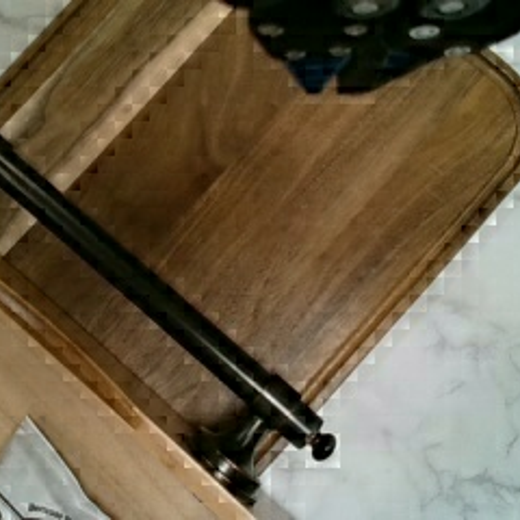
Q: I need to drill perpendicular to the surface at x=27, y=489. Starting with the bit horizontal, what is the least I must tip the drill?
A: 63°
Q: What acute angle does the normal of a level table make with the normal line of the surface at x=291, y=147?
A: 1°
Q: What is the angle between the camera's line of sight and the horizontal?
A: 84°
